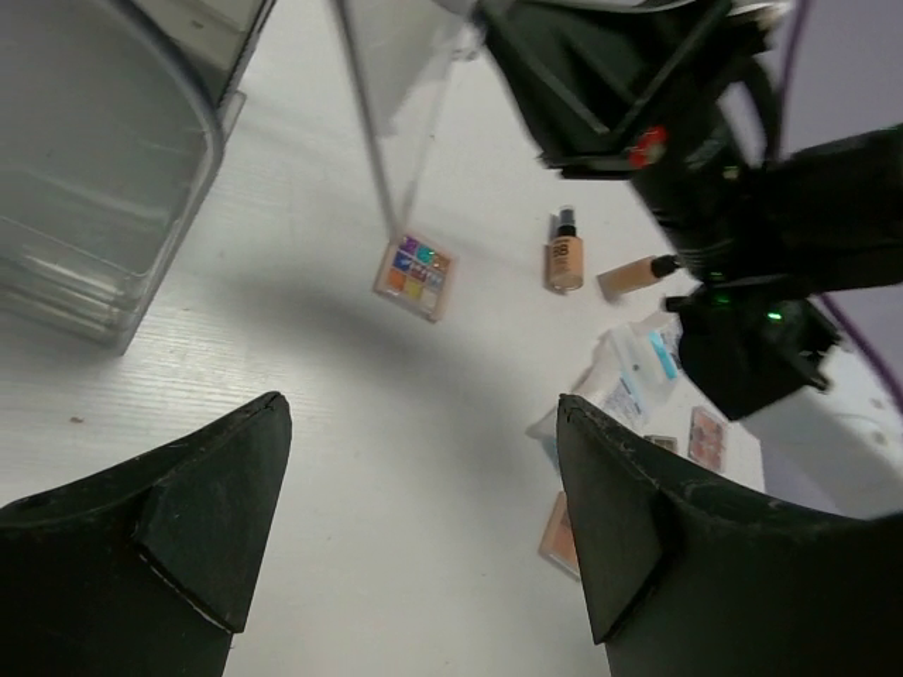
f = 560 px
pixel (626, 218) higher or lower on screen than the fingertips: higher
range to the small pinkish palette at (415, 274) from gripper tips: 38.0 centimetres
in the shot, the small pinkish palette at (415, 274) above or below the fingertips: above
